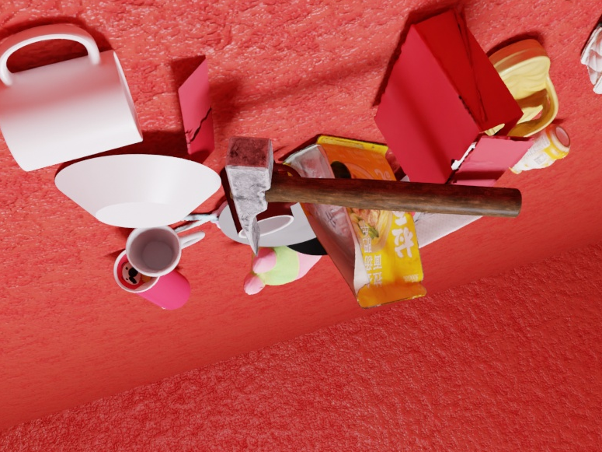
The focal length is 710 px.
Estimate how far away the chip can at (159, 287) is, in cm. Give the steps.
Edge pixels: (113, 268), (189, 297)
Actual size across the view ≈ 13.3 cm
Size in the image = √((189 - 113)² + (297 - 268)²) = 81 px
Distance from the camera = focal length × actual size / size in the image = 710 × 13.3 / 81 = 116.6 cm
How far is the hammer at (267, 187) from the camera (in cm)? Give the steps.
Edge pixels: (225, 156), (517, 215)
Actual size across the view ≈ 32.1 cm
Size in the image = √((517 - 225)² + (215 - 156)²) = 298 px
Distance from the camera = focal length × actual size / size in the image = 710 × 32.1 / 298 = 76.5 cm
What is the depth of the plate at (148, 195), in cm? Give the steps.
Edge pixels: (56, 186), (220, 186)
Actual size across the view ≈ 18.0 cm
Size in the image = 220 - 56 = 164 px
Distance from the camera = focal length × actual size / size in the image = 710 × 18.0 / 164 = 77.9 cm
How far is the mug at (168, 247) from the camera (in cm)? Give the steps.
Edge pixels: (127, 238), (203, 238)
Actual size across the view ≈ 10.7 cm
Size in the image = 203 - 127 = 76 px
Distance from the camera = focal length × actual size / size in the image = 710 × 10.7 / 76 = 100.0 cm
